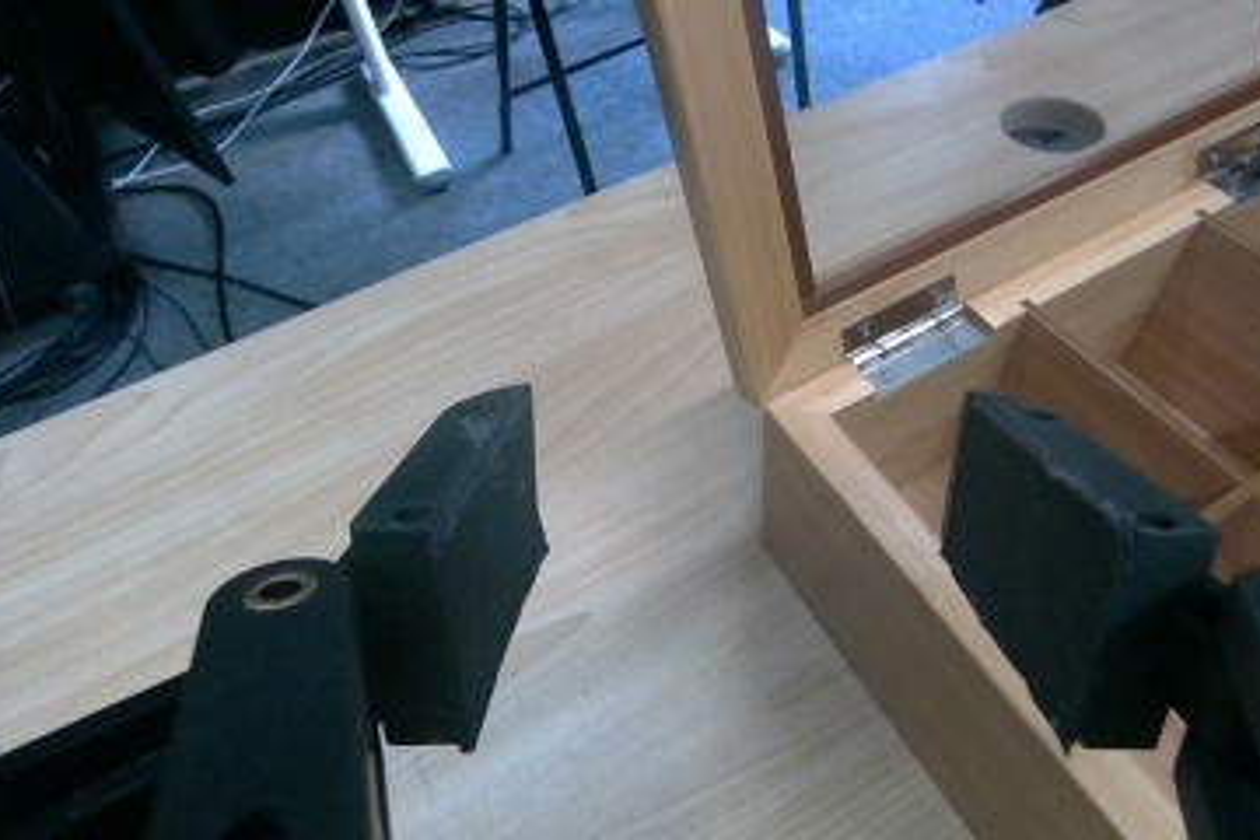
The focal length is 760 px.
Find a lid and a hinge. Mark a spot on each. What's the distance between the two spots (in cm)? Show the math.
Lid: at (967, 166), depth ~ 21.7 cm
Hinge: at (904, 341), depth ~ 20.4 cm
Difference in the image plane ~ 5.6 cm
Depth difference = 21.7 - 20.4 = 1.3 cm
Straight-line distance = sqrt(difference in the image plane**2 + depth difference**2) = sqrt(5.6**2 + 1.3**2) = 5.7 cm
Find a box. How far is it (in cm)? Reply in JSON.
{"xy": [1090, 222], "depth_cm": 22.1}
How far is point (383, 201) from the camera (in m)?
1.394
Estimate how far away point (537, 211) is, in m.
1.338
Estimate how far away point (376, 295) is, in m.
0.344
